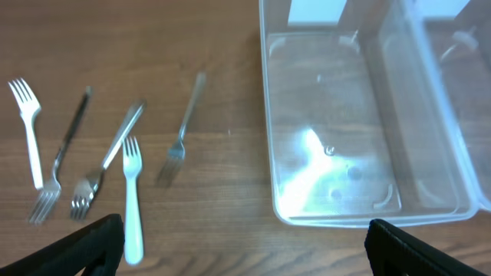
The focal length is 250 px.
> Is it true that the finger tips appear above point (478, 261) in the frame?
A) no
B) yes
B
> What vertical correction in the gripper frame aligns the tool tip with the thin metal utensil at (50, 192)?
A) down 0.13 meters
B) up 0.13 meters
A
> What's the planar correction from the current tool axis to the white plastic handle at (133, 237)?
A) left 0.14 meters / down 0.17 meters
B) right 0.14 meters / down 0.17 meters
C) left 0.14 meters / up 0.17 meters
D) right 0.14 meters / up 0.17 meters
A
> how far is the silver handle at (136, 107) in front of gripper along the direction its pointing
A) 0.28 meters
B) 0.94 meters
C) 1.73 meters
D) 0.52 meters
A
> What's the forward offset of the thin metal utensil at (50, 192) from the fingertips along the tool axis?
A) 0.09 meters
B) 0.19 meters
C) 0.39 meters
B
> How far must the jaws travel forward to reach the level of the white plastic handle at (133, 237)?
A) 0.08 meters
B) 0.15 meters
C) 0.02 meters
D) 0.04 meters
B
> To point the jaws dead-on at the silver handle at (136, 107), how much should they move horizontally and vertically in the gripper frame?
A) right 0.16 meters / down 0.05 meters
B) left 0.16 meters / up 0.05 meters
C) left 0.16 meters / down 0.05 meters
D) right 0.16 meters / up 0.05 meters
C
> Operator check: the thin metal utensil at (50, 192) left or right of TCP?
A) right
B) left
B
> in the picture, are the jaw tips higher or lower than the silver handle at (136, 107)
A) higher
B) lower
B
